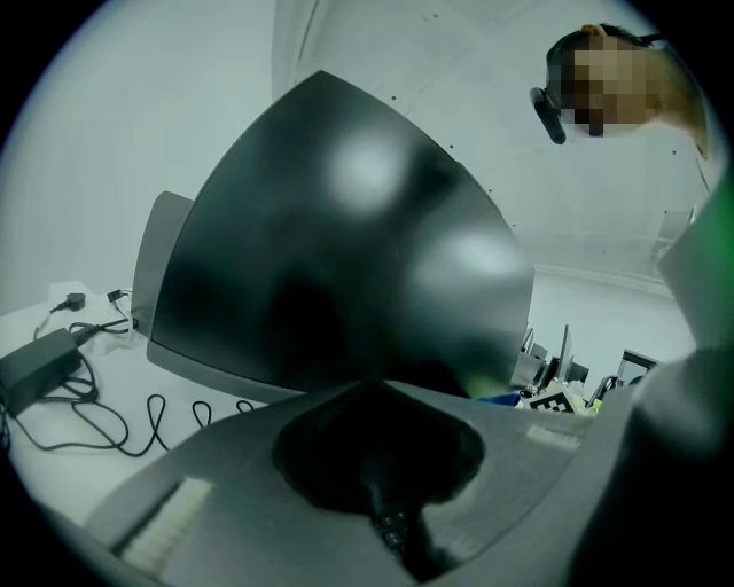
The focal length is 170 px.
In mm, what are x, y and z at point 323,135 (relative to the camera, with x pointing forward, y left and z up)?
(117, 39, 138)

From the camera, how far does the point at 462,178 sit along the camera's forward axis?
0.623 feet

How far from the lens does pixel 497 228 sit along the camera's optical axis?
0.227m

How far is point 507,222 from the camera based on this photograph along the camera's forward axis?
272.2 cm

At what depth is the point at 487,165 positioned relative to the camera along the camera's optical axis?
193.0 cm

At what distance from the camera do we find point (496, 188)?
7.306 feet

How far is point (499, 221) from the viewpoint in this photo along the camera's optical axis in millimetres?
230

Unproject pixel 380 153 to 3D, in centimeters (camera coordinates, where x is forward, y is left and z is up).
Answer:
(14.0, -1.1, 13.7)

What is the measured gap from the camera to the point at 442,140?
191.5 cm

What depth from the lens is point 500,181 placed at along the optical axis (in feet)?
6.743

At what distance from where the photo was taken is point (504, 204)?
241.9 centimetres
